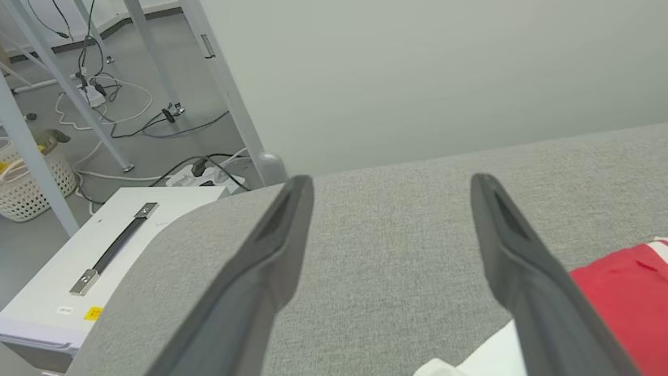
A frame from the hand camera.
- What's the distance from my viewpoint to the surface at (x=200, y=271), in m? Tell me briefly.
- The surface at (x=200, y=271) has a depth from the camera of 0.353 m.
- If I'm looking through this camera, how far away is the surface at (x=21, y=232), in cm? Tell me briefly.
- Measured from the camera, the surface at (x=21, y=232) is 116.5 cm away.
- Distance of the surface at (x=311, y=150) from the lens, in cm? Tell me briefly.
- The z-distance from the camera to the surface at (x=311, y=150) is 67.6 cm.
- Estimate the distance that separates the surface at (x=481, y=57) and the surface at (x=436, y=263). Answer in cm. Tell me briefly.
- Measured point to point, the surface at (x=481, y=57) and the surface at (x=436, y=263) are 36.5 cm apart.
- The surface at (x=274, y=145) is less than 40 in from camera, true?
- Yes
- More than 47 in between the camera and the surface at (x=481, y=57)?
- No
